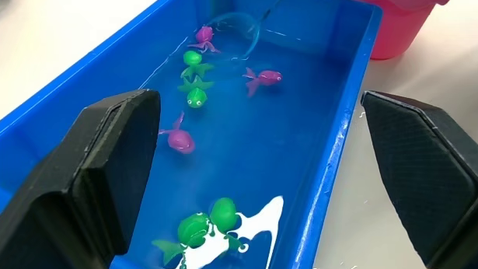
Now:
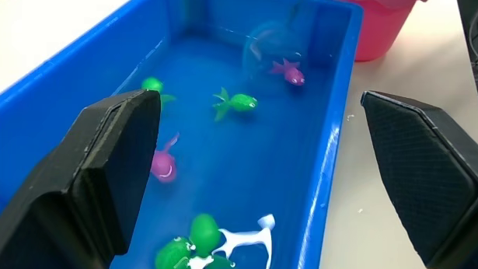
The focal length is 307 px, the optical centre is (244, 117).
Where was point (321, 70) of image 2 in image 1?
[338, 67]
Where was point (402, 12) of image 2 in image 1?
[422, 13]
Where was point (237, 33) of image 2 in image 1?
[260, 29]
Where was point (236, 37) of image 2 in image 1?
[259, 32]
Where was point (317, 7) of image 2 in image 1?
[339, 5]
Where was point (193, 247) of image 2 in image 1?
[212, 225]
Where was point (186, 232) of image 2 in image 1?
[205, 208]
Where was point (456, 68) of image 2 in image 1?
[476, 69]
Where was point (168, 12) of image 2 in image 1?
[196, 7]
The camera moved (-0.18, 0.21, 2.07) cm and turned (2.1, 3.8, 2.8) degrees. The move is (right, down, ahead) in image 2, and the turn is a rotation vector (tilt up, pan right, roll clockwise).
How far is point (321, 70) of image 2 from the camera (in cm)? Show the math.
Match in image 1: (338, 67)
Lens distortion: small
Corrected for the turn = (338, 67) rotated by (-2.1, -3.8, -2.8) degrees = (313, 75)
Shift in x = 313 - 321 = -8 px, too small to triangulate
Estimated depth ≈ 29.9 cm
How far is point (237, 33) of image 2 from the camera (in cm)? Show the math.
Match in image 1: (260, 29)
Lens distortion: small
Corrected for the turn = (260, 29) rotated by (-2.1, -3.8, -2.8) degrees = (236, 41)
Shift in y = 41 - 33 = 8 px, too small to triangulate
Estimated depth ≈ 31.4 cm
